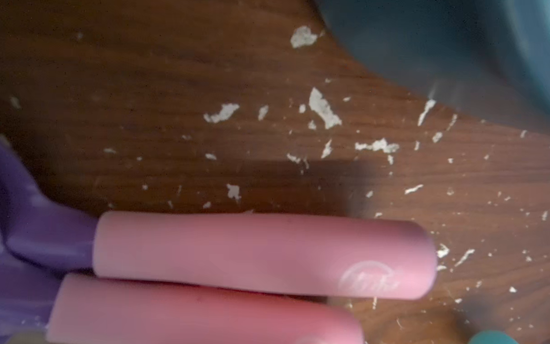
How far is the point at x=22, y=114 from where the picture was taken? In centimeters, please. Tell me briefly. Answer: I'd say 7.5 cm.
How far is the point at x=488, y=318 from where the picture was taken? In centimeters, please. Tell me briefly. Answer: I'd say 19.5 cm.
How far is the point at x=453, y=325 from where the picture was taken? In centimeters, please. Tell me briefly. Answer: I'd say 18.1 cm.
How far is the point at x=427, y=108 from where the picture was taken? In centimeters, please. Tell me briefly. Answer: I'd say 12.7 cm.
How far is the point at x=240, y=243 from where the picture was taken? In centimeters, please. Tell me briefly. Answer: I'd say 8.4 cm.
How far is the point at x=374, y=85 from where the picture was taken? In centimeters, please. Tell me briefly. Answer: I'd say 11.4 cm.
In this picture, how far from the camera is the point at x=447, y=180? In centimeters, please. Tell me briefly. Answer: It's roughly 14.4 cm from the lens.
